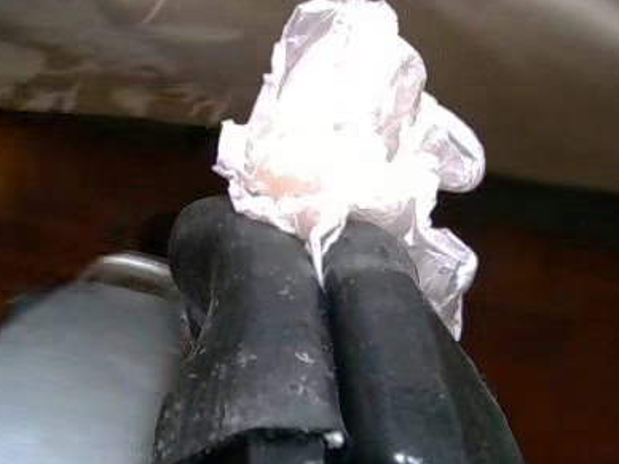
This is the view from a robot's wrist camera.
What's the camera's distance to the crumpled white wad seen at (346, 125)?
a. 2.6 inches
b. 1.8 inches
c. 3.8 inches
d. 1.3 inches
c
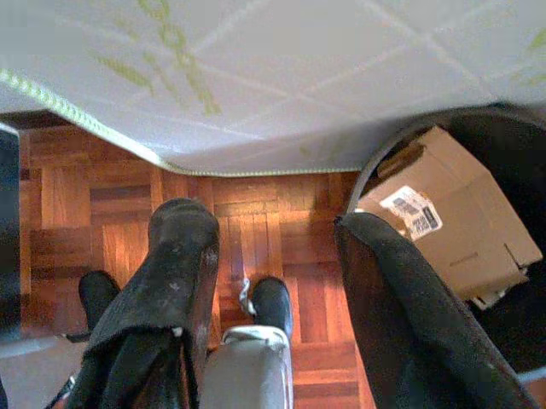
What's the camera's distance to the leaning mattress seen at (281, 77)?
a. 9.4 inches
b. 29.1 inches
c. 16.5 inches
a
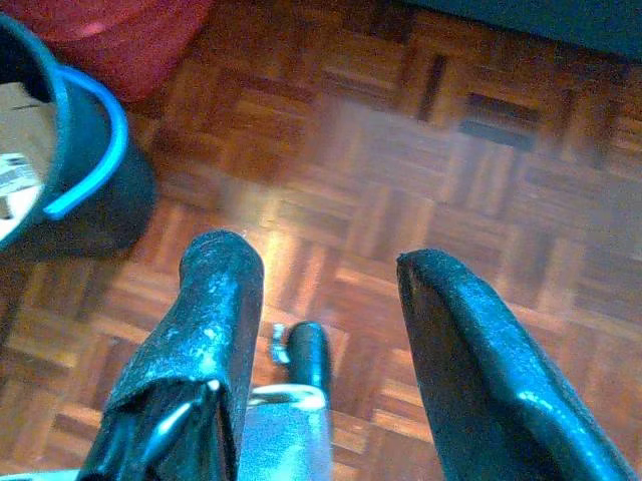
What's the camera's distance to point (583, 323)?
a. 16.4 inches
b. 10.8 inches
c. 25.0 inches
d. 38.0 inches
c
